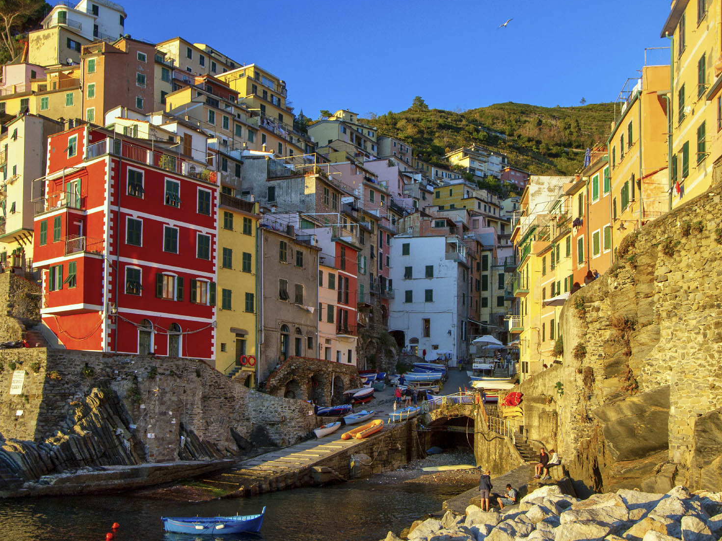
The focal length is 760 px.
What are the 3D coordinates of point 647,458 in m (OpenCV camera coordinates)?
(9.00, 5.92, 23.43)

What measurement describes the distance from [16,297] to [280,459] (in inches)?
789

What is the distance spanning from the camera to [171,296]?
47.3 metres

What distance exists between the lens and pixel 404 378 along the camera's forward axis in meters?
67.1

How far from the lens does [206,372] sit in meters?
46.4

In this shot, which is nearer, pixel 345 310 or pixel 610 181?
pixel 610 181

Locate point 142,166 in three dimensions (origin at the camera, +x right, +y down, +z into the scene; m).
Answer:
(-13.26, -6.31, 46.53)

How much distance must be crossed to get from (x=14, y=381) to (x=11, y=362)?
4.13ft

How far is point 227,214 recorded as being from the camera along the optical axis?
51951 mm

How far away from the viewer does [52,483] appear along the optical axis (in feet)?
122

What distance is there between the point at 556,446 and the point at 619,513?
1850 cm

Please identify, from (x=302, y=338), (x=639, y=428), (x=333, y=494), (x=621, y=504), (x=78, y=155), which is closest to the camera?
(x=621, y=504)

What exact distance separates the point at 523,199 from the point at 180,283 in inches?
1396

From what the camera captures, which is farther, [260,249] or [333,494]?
[260,249]

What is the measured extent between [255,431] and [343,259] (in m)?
21.2

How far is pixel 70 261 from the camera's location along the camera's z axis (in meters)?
44.6

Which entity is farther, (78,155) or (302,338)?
(302,338)

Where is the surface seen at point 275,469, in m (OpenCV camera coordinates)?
(-4.82, 11.21, 42.85)

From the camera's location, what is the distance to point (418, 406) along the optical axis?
56.8 metres

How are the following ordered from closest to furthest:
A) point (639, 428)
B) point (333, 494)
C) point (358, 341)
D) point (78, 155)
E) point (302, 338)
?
1. point (639, 428)
2. point (333, 494)
3. point (78, 155)
4. point (302, 338)
5. point (358, 341)

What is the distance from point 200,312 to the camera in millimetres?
48977

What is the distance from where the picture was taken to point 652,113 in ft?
113

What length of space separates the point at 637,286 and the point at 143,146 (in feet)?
110
